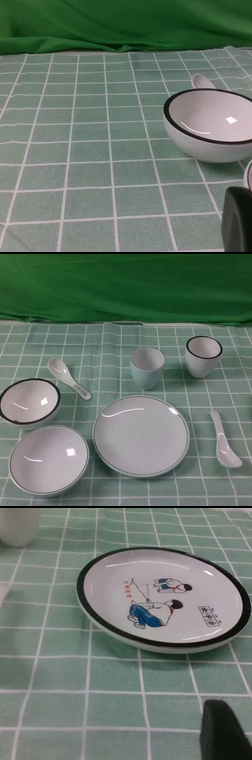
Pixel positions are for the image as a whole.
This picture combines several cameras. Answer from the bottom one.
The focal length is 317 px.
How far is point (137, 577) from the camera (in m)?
0.40
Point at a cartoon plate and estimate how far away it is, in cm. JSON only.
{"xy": [164, 596], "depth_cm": 38.0}
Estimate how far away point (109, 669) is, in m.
0.29
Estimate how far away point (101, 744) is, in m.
0.24
